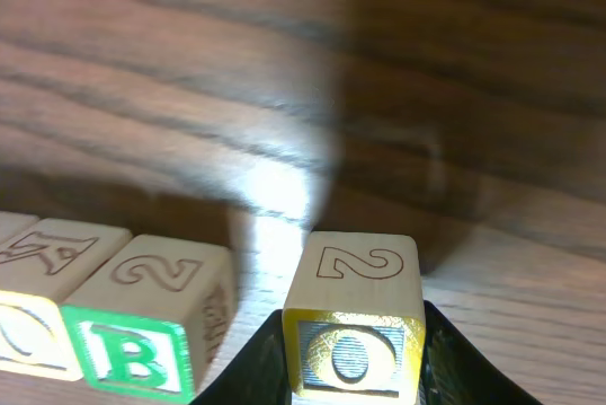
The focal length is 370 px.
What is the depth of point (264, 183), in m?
0.10
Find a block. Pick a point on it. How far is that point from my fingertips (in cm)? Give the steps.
Where the fingertips would meet: pixel (341, 335), depth ~ 9.5 cm
Block: pixel (354, 320), depth ~ 7.7 cm
Forward = object depth - fingertip depth = 7.7 - 9.5 = -1.8 cm
Right of the fingertips ~ 0.3 cm
Down from the fingertips ~ -1.0 cm
Total distance = sqrt(forward**2 + right**2 + down**2) = sqrt((-1.8)**2 + 0.3**2 + (-1.0)**2) = 2.1 cm
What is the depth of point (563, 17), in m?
0.07
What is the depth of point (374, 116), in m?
0.09
